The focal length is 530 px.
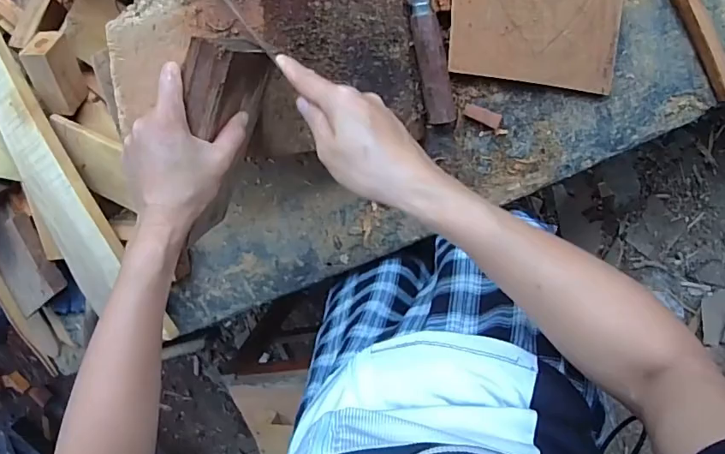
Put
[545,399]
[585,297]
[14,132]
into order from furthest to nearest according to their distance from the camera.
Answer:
[14,132] > [545,399] > [585,297]

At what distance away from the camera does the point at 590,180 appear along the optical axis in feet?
3.758

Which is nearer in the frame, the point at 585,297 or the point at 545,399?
the point at 585,297

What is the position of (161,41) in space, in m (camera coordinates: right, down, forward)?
(-0.195, -0.184, 0.470)

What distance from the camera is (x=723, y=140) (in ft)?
3.541

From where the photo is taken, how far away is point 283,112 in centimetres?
49.2

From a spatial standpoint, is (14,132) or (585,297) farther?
(14,132)

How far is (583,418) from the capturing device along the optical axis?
1.201 feet

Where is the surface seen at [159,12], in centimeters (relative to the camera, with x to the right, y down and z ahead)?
(-19.7, -21.3, 46.0)

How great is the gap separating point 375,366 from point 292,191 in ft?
1.078

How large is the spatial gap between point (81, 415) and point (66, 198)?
0.434 m

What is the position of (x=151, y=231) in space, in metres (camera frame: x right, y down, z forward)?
(-0.151, 0.003, 0.356)

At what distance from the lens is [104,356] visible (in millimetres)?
307

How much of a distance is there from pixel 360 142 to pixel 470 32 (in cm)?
27.2

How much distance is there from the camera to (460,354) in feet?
1.249

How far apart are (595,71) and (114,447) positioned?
1.889ft

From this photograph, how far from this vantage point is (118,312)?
1.064ft

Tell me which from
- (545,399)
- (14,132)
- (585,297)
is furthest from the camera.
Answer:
(14,132)

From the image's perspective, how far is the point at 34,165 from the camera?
0.616 meters

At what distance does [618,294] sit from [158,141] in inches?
13.03

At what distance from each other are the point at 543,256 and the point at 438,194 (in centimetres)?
7.7

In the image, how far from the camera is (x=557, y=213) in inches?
46.59
